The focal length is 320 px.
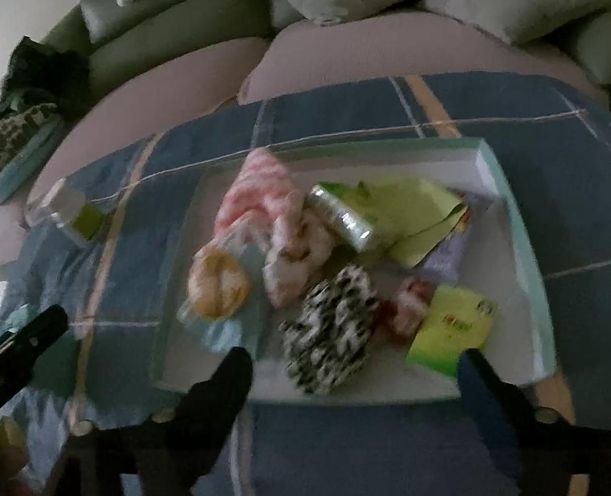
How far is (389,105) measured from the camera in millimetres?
379

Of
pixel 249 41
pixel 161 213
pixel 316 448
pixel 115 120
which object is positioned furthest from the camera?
pixel 249 41

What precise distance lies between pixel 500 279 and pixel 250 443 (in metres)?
0.228

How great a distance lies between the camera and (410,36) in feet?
1.691

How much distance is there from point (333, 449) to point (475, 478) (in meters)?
0.098

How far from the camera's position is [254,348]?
22.4 centimetres

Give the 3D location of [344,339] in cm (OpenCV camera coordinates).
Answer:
(2.3, 5.7, 18.9)

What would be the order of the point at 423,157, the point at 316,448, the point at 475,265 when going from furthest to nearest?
the point at 423,157, the point at 475,265, the point at 316,448

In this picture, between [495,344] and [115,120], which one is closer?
[495,344]

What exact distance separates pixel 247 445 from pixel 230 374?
142 mm

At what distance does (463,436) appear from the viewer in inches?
6.27

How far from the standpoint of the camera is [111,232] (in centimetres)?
37.9

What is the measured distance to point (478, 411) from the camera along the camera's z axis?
0.256 feet

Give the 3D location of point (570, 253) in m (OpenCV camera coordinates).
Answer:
(0.226, 0.001, 0.202)

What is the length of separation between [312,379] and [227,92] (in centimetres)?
60.5

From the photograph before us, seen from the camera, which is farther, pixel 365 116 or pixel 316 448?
pixel 365 116

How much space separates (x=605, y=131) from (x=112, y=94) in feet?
4.207

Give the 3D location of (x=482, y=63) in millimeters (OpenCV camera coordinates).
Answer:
(295, -335, 423)

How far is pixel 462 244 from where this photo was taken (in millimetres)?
213

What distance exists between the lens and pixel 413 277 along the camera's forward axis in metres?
0.222

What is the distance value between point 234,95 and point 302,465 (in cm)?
63.6

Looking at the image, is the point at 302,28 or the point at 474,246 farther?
the point at 302,28

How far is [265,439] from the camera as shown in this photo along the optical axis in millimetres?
194
